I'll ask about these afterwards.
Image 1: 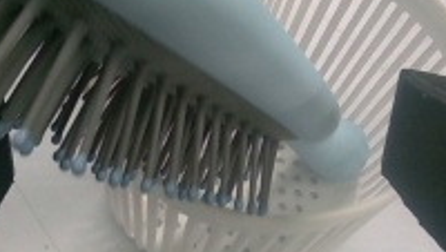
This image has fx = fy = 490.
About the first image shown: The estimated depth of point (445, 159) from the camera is 0.091 metres.
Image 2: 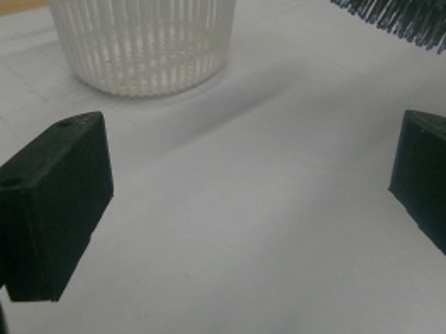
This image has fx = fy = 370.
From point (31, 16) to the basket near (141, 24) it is 0.192 metres.
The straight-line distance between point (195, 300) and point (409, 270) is 0.104 metres.
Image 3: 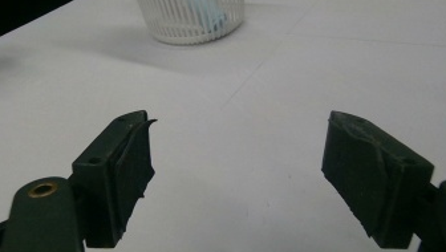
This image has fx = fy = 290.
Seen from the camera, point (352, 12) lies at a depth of 0.317 metres.
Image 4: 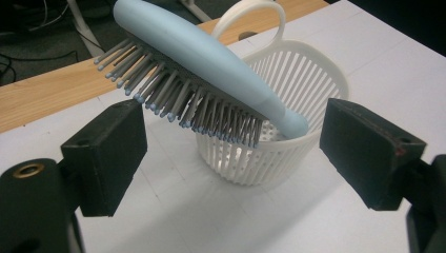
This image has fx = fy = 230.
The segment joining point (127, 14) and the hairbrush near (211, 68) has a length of 0.042 metres.
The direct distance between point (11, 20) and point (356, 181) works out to 1.757 metres.
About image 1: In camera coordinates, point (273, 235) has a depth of 0.142 metres.
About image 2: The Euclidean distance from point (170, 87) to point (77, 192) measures 0.186 metres.
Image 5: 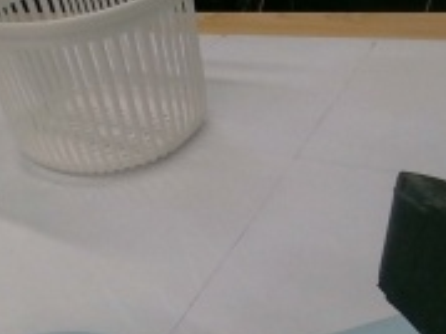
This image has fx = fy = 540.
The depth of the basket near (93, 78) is 0.266 metres.
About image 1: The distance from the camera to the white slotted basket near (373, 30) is 0.218 metres.
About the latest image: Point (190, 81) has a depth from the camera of 0.301 metres.
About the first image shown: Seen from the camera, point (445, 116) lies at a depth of 0.090 metres.
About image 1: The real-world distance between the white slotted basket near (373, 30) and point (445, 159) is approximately 0.138 metres.
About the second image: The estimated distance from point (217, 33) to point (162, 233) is 0.151 metres.
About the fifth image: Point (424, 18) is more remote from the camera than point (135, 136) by 0.160 metres.
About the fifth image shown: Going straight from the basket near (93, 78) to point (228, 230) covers 0.100 metres.
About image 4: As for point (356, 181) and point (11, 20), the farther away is point (11, 20).
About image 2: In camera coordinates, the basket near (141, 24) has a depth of 0.220 metres.
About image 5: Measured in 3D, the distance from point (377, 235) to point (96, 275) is 0.121 metres.
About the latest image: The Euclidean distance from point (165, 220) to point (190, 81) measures 0.084 metres.
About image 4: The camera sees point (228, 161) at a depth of 0.198 metres.
